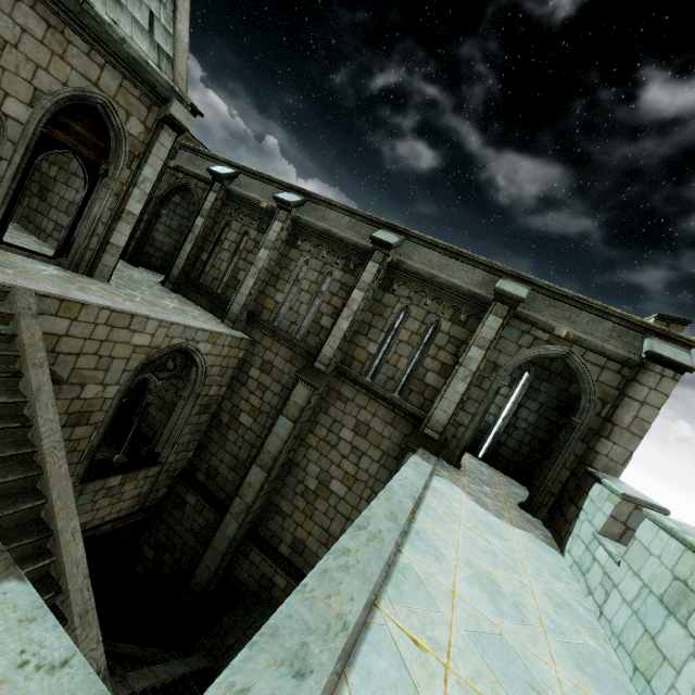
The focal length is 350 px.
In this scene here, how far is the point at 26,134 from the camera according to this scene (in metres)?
6.56

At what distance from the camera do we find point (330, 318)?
10.9 meters

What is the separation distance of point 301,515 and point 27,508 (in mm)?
7139

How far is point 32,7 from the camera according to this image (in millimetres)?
5961

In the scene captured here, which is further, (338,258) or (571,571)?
(338,258)

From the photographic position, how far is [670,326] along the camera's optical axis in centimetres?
845

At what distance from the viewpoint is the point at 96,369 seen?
7570 mm

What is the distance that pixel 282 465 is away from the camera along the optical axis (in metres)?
10.8

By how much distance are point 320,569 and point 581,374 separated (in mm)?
8006

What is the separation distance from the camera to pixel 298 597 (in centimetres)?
252

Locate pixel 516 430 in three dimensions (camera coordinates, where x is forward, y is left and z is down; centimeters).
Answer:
(1156, -562, 276)

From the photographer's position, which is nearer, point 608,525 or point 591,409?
point 608,525

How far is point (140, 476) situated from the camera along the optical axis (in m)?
10.4

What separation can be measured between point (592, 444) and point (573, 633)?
480 cm

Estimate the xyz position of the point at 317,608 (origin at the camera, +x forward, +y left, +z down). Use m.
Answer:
(2.52, 0.22, 1.89)

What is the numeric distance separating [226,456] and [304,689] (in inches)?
414

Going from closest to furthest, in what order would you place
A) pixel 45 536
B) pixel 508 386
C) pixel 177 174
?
pixel 45 536
pixel 508 386
pixel 177 174

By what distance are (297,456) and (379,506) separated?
21.7ft

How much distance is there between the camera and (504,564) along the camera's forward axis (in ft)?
16.5

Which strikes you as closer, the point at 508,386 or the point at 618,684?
the point at 618,684

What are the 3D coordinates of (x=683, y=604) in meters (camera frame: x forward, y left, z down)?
(3.70, -3.58, 2.74)

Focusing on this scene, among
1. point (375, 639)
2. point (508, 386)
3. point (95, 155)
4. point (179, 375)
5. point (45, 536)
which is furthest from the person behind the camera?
point (508, 386)

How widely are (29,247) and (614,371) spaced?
1438cm
